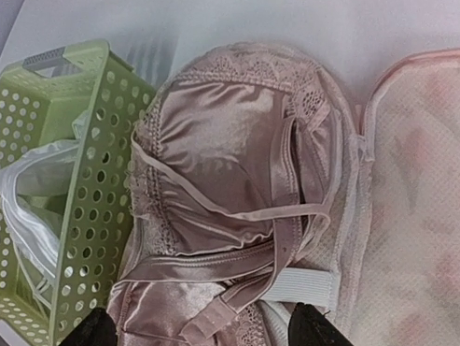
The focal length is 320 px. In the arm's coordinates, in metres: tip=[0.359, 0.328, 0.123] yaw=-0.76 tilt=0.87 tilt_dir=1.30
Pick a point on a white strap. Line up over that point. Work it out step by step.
White strap: at (313, 287)
Where the gripper would land: (288, 287)
Gap right in the image ≈ 0.015 m
Gap up in the image ≈ -0.001 m
Image right, in the arm's axes = (cos(yaw), sin(yaw)) = (cos(-0.76), sin(-0.76)) = (0.725, -0.689)
Image up, in the arm's axes = (-sin(yaw), cos(yaw)) = (0.689, 0.725)
Move = gap right × image right + gap up × image up = 0.015 × (0.725, -0.689) + (-0.001) × (0.689, 0.725) = (0.010, -0.011) m
Target = tip + move = (0.359, 0.328) + (0.010, -0.011) = (0.369, 0.317) m
Distance to move = √(0.010² + (-0.011)²) = 0.015 m
Already lined up (within 0.02 m)? 0.015 < 0.02, so yes
